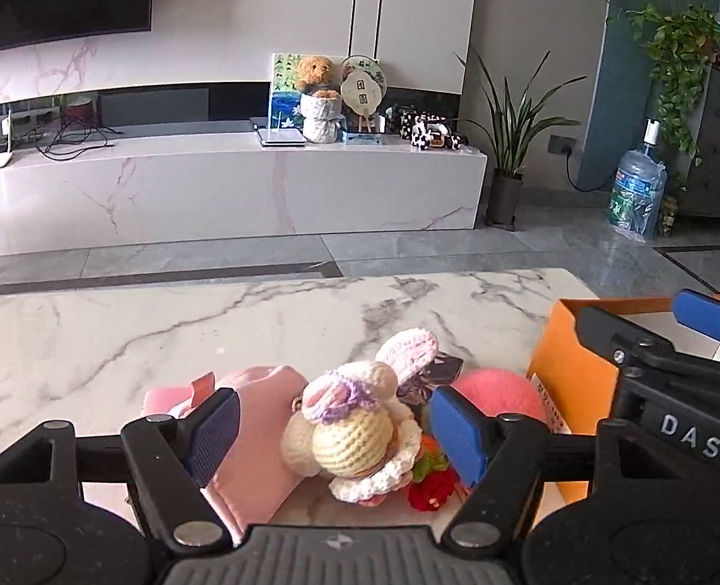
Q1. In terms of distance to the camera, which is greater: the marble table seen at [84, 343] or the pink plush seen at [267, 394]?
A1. marble table

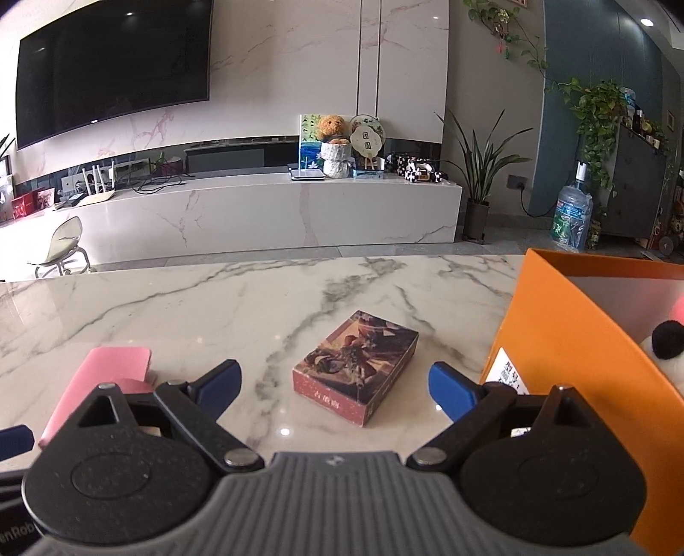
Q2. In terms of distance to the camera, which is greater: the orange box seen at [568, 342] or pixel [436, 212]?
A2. pixel [436, 212]

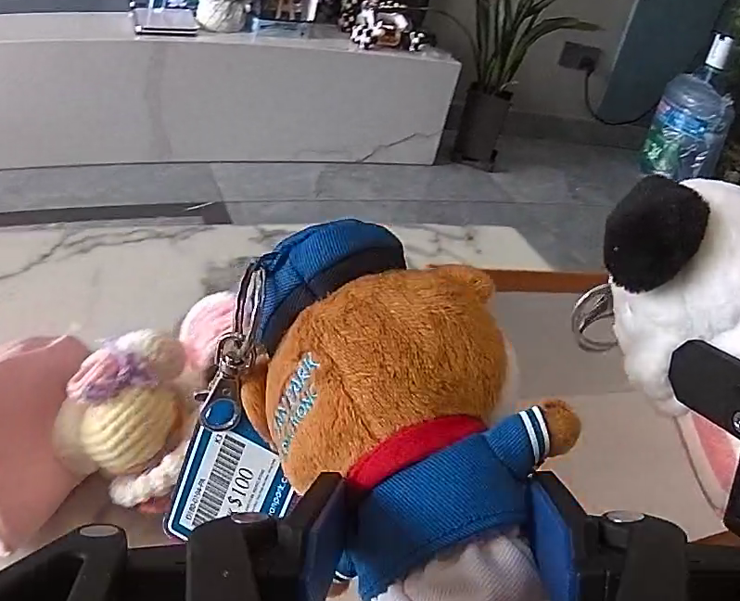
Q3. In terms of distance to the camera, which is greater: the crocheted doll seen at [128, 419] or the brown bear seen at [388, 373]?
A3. crocheted doll

